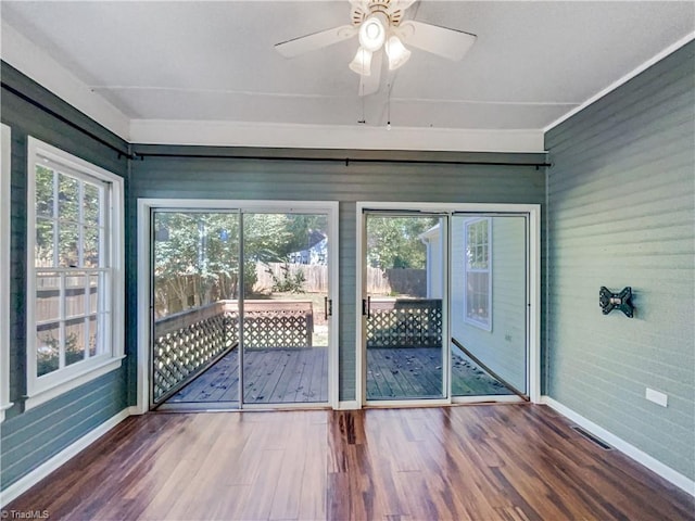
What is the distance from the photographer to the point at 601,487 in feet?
7.26

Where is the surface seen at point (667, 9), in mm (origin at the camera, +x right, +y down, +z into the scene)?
(1850, -1454, 1915)

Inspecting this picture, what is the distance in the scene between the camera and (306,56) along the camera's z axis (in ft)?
7.77

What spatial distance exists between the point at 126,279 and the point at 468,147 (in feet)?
12.5

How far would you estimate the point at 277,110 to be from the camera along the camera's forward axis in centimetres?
314

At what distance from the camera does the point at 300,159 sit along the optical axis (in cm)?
345

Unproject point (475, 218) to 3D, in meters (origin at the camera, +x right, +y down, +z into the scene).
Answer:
(1.56, -0.51, 4.06)

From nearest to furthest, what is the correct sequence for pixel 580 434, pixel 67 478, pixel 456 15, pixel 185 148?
pixel 456 15
pixel 67 478
pixel 580 434
pixel 185 148

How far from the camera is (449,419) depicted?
3207 millimetres

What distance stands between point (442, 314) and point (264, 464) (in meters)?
2.20

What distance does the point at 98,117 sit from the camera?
9.62ft

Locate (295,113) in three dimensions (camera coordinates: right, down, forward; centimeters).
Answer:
(-50, -142, 320)

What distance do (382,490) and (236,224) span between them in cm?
268

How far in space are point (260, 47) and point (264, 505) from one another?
9.78 ft

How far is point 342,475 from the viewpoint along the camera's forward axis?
2324 millimetres

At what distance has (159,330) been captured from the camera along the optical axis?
3465 mm

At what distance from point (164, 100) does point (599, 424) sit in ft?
15.8

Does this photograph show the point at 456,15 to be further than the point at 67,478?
No

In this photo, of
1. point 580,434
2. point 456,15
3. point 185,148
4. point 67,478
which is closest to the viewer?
point 456,15

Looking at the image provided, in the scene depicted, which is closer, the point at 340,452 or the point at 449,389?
the point at 340,452

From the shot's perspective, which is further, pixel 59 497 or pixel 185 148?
pixel 185 148

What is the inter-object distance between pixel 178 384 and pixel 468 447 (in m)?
2.93

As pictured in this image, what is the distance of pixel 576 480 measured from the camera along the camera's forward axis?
2285mm
